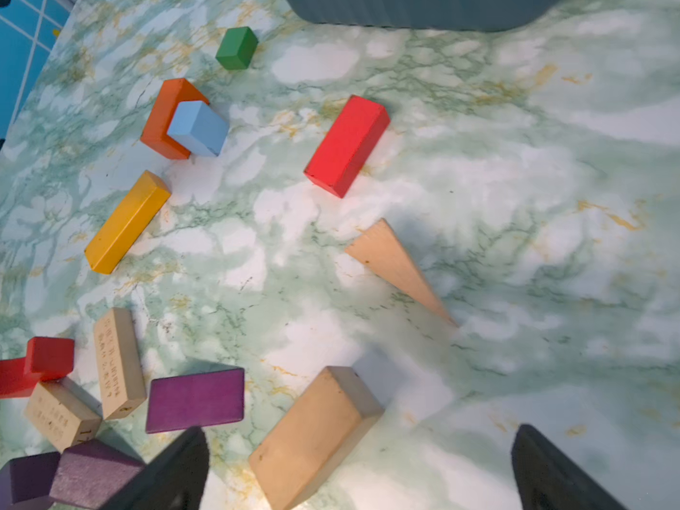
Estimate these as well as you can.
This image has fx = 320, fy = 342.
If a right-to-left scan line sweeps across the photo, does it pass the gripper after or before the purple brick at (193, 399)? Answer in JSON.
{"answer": "before"}
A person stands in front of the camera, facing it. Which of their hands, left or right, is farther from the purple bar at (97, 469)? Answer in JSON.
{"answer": "left"}
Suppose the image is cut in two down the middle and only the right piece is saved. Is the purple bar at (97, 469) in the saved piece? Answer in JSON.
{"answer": "no"}
